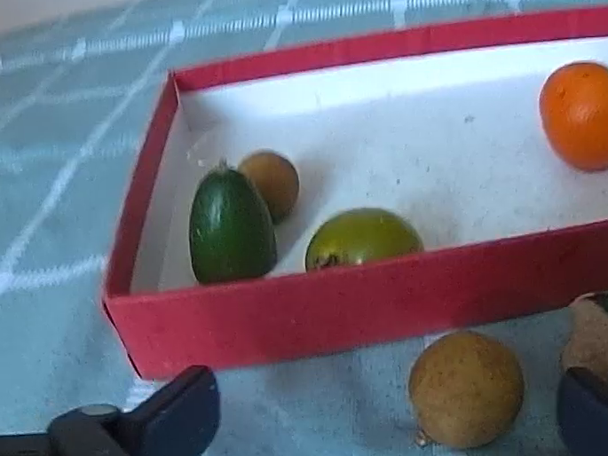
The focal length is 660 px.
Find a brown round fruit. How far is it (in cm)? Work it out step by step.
Position in the image: (272, 172)
Endpoints: (255, 152), (292, 207)
Apparent span = sqrt((292 - 255)**2 + (207 - 152)**2) = 66 px
Real span ~ 2.5 cm
Distance = focal length * real span / apparent span = 660 * 2.5 / 66 = 25.0 cm
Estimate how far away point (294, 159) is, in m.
0.295
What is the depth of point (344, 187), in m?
0.270
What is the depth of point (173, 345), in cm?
18.0
